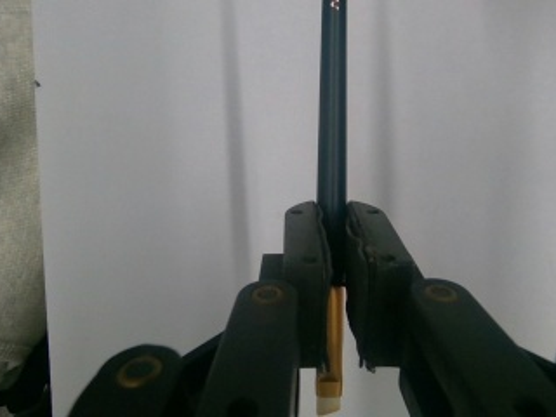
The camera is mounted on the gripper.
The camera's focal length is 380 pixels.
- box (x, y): Not visible.
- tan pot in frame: Nope.
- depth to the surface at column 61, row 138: 19.1 centimetres.
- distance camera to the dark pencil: 8.4 centimetres.
